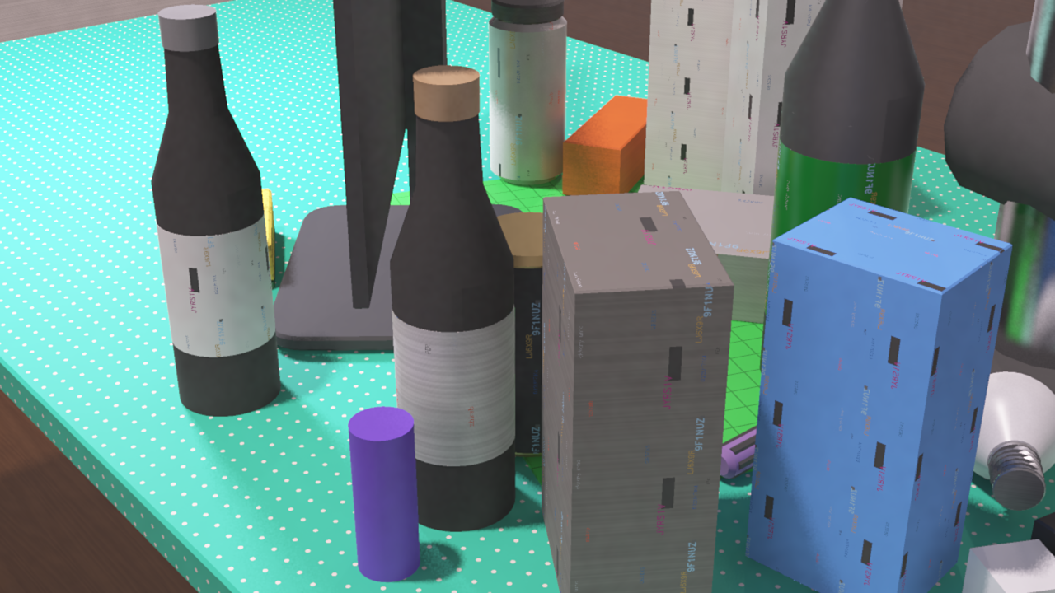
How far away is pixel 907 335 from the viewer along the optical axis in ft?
1.842

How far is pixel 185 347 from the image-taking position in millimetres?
772

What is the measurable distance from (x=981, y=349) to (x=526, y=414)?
9.59 inches

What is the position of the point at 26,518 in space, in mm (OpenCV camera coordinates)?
(-756, 336, 2041)

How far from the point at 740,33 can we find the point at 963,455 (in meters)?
0.440

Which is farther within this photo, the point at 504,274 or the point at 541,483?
the point at 541,483

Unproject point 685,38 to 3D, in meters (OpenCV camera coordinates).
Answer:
(0.118, -0.194, 1.012)

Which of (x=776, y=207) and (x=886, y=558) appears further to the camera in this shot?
(x=776, y=207)

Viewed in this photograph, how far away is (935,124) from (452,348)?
10.654 feet

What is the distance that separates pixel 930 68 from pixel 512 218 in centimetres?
364.4

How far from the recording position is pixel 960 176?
30.49 inches

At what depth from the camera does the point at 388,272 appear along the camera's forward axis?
3.068 ft

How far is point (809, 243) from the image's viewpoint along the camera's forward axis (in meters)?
0.587

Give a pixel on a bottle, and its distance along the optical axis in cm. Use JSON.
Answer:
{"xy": [211, 231], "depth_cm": 73.5}

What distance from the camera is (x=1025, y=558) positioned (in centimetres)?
61.1

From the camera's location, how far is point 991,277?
580mm

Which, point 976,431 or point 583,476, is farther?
point 976,431

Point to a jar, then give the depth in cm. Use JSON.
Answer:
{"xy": [527, 90], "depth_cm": 106.5}

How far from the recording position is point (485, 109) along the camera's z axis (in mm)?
1288
